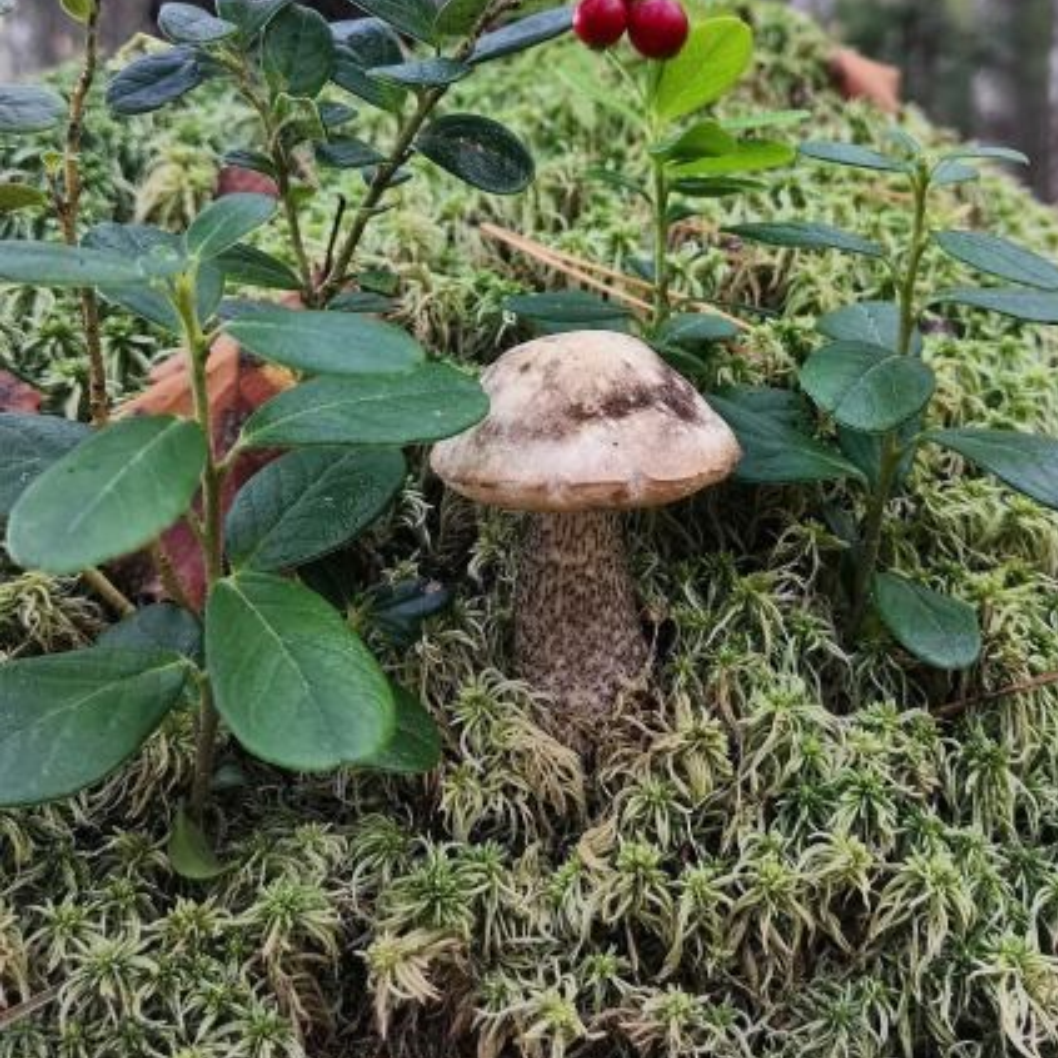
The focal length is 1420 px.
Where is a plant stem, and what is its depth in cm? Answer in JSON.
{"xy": [71, 161], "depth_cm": 18.4}
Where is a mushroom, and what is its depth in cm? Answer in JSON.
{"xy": [581, 496], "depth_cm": 17.5}
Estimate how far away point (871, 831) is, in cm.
19.0
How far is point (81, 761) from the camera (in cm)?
15.3
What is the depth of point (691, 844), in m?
0.19
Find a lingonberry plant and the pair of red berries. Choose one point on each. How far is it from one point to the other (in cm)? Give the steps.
Lingonberry plant: at (904, 386), depth ≈ 18.7 cm
Pair of red berries: at (634, 21), depth ≈ 19.8 cm
Gap in the image plane ≈ 6.1 cm
Depth gap = 19.8 - 18.7 = 1.1 cm
Straight-line distance = √(gap in the image plane² + depth gap²) = √(6.1² + 1.1²) = 6.2 cm
